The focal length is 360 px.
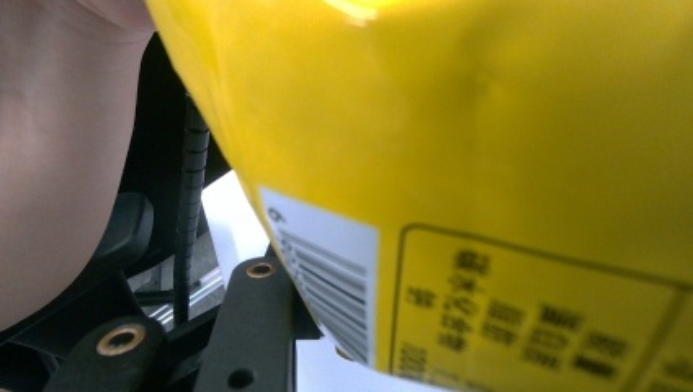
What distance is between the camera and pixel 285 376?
6.4cm

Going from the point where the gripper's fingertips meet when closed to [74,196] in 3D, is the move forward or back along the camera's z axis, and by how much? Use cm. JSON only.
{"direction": "forward", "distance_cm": 6.3}

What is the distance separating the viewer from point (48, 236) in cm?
17.7

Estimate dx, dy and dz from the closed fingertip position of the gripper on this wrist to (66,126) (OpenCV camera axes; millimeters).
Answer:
(-130, -36, 40)

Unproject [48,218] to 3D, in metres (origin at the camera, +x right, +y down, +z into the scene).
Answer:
(-0.144, 0.011, 0.171)

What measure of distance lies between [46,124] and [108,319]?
0.21m

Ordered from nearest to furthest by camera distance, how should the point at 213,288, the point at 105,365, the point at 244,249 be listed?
1. the point at 105,365
2. the point at 244,249
3. the point at 213,288

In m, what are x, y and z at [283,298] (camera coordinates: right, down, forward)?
(-0.015, 0.025, 0.086)

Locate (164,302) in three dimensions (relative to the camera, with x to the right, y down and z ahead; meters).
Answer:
(-0.628, 0.372, 1.223)

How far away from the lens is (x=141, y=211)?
0.29 metres

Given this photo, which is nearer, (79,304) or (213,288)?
(79,304)

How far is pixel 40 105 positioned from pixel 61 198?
0.05 meters

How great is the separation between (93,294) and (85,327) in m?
0.04

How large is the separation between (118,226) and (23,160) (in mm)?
137

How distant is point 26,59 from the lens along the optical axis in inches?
5.13

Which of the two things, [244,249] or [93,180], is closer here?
[93,180]

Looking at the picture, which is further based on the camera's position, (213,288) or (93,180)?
(213,288)

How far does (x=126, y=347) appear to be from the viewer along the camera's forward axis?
0.07 m

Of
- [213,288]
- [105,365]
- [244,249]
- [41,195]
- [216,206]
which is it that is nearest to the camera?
[105,365]

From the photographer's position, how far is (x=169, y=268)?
4.442 feet

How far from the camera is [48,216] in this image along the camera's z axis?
17.0cm

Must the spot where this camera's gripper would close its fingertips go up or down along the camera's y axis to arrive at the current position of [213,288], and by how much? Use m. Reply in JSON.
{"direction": "down", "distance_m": 0.311}

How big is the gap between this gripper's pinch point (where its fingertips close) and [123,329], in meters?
0.07

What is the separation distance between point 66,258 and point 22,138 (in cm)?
8.1

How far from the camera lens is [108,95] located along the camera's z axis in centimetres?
15.6

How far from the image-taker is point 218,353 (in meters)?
0.07

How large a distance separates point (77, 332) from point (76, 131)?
212mm
